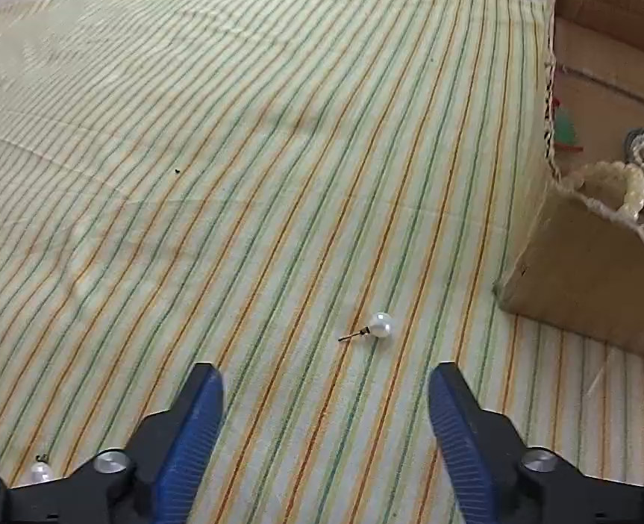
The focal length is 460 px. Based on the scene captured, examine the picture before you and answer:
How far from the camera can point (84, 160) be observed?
20.8cm

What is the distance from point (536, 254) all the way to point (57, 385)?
0.554 feet

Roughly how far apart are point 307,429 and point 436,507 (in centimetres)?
4.6

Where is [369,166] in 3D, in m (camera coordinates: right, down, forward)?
(0.020, -0.041, 0.193)

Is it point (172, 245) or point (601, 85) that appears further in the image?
point (601, 85)

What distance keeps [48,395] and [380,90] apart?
204mm

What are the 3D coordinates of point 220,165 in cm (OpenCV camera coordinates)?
(-4.5, -4.3, 19.8)

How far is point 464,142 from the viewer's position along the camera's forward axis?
19.8cm

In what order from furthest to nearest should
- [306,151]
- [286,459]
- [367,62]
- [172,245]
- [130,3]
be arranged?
1. [130,3]
2. [367,62]
3. [306,151]
4. [172,245]
5. [286,459]

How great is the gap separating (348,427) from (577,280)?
3.25 inches

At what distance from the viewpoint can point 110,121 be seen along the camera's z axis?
0.223 meters

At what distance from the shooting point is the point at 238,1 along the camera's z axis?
0.292m

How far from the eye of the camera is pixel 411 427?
13.3 centimetres

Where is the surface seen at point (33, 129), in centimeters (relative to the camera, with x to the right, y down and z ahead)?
(-17.3, -7.8, 22.8)

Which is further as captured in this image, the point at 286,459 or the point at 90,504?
the point at 286,459

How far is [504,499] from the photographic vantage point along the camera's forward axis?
69mm

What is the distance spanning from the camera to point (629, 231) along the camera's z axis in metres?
0.095

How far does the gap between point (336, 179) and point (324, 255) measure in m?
0.038

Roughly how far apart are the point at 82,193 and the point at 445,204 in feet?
0.539

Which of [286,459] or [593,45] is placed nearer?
[286,459]

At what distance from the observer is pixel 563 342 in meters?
0.145

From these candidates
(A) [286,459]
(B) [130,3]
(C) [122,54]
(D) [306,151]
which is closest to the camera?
(A) [286,459]

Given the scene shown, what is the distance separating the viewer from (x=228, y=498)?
12.4cm
